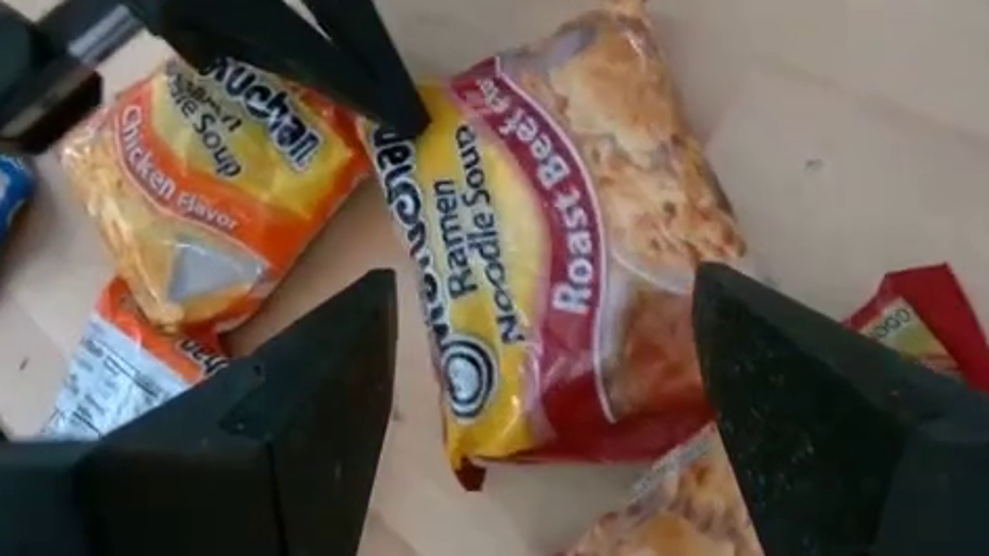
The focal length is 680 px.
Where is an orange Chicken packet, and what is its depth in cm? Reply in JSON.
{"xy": [212, 170], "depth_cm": 22.9}
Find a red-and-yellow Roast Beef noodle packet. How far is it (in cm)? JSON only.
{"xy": [567, 245], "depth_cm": 17.8}
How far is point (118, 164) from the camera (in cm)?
24.2
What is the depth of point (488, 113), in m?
0.199
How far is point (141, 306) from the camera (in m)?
0.241
